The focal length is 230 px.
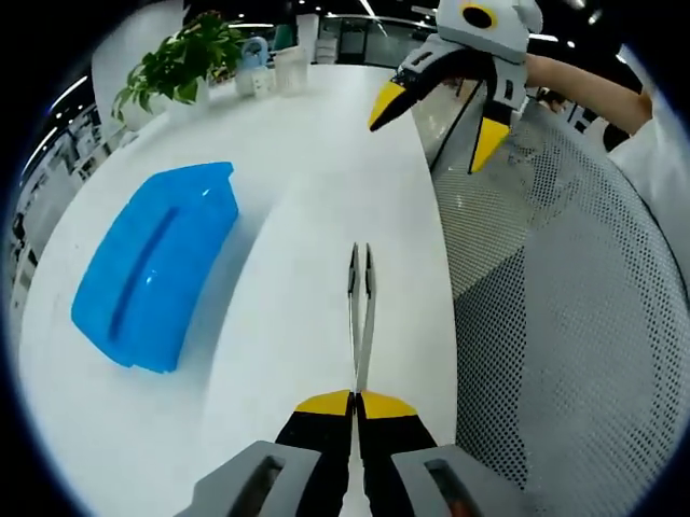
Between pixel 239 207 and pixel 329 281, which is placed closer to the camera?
pixel 329 281

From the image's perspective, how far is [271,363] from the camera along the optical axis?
5.03 inches

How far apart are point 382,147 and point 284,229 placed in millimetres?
193

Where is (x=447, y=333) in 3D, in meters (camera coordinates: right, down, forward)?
(0.063, 0.036, 0.147)

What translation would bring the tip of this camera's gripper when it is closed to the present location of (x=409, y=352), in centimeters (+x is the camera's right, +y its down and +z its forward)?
(2.9, -1.2, 2.4)

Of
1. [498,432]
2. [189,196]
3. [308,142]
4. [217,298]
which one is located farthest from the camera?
[308,142]

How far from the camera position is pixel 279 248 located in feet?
0.565

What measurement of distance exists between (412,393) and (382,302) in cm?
6.5

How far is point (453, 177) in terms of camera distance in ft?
0.778

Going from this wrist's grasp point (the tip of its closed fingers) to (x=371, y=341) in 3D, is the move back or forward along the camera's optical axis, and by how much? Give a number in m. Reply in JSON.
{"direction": "forward", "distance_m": 0.026}

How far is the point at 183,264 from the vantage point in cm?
11.9

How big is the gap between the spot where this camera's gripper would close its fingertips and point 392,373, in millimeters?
24

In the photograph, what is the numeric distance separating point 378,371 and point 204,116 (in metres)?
0.690

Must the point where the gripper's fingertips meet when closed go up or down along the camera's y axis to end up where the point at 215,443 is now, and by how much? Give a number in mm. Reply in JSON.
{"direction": "down", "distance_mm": 44}

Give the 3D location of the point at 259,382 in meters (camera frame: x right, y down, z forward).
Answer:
(-0.061, 0.063, 0.121)

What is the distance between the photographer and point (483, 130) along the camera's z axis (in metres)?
0.117

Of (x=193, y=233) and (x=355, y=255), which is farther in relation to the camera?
(x=355, y=255)

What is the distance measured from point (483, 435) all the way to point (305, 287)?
16.8cm

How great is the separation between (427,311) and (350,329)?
0.182 ft

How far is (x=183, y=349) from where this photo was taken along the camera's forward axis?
123 millimetres

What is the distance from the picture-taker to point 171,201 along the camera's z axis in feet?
0.582

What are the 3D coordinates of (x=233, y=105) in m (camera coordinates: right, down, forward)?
(-0.340, -0.482, 0.410)

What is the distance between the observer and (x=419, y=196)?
0.724 feet

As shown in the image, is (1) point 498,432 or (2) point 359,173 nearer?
(1) point 498,432

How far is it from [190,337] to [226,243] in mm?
85

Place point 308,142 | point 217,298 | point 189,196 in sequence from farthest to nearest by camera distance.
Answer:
point 308,142
point 189,196
point 217,298

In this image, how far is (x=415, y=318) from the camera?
0.498ft
